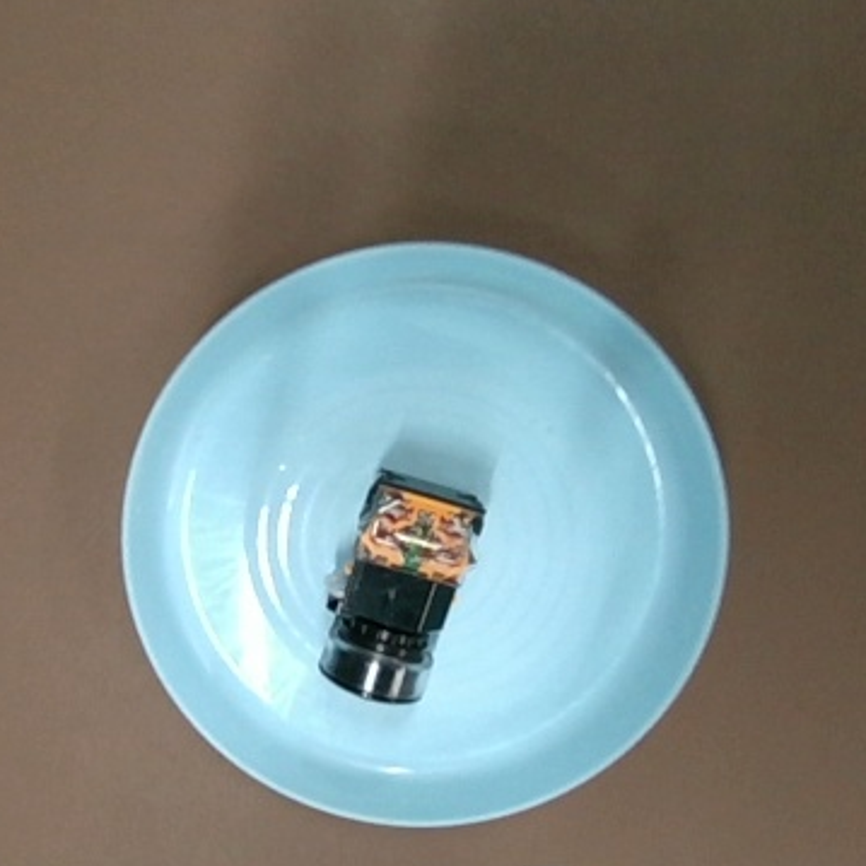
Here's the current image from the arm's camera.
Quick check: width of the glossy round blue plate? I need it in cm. 18.6 cm
